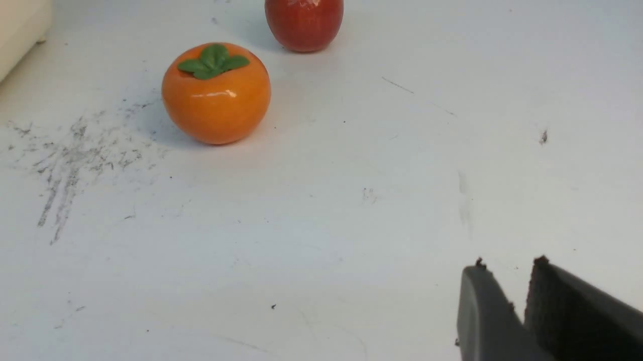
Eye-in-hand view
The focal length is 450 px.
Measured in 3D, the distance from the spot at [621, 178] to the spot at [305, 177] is 8.7 inches.
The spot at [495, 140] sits 13.9 inches from the camera.
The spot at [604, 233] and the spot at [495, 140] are 4.2 inches apart.
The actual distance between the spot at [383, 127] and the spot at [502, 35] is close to 8.4 inches.
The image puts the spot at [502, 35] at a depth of 19.3 inches.
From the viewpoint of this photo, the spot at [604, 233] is 11.0 inches away.
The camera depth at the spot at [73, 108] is 16.3 inches.
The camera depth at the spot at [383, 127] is 14.7 inches.
